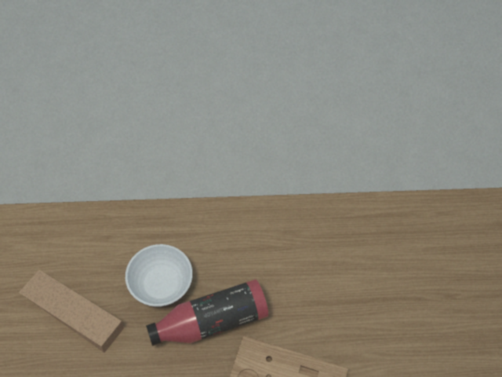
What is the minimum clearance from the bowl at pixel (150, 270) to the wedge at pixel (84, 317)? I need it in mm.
about 36 mm
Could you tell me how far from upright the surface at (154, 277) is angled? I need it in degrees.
about 90 degrees
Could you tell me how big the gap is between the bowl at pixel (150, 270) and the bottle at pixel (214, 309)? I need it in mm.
about 7 mm
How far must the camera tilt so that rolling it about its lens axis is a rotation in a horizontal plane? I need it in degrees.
about 31 degrees
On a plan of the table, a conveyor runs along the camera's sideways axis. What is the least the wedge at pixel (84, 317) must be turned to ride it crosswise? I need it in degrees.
about 59 degrees
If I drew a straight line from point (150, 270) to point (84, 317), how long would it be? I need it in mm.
about 119 mm
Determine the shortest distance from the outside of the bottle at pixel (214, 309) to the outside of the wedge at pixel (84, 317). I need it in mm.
about 35 mm
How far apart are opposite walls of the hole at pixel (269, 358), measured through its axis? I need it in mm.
about 9 mm
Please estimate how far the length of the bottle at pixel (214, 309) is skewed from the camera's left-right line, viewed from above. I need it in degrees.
about 20 degrees
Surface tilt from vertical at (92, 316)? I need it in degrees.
about 80 degrees
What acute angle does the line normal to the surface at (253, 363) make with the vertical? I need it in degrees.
about 0 degrees
